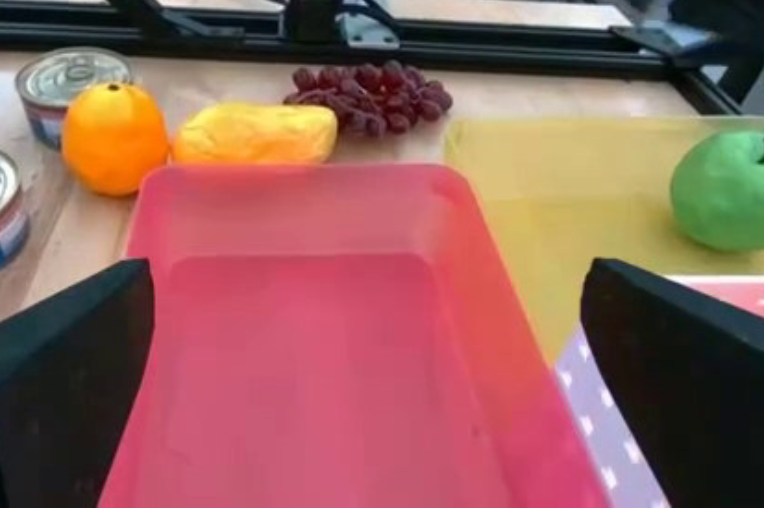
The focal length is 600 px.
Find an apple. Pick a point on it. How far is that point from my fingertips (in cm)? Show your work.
Where the fingertips would meet: at (366, 279), depth ~ 10.9 cm
Apple: at (744, 189), depth ~ 37.6 cm
Ahead = object depth - fingertip depth = 37.6 - 10.9 = 26.7 cm
Right of the fingertips ~ 26.6 cm
Down from the fingertips ~ -1.1 cm
Straight-line distance = sqrt(ahead**2 + right**2 + down**2) = sqrt(26.7**2 + 26.6**2 + (-1.1)**2) = 37.7 cm
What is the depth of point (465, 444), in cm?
30.1
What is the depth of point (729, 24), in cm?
31.1
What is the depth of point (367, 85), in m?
0.499
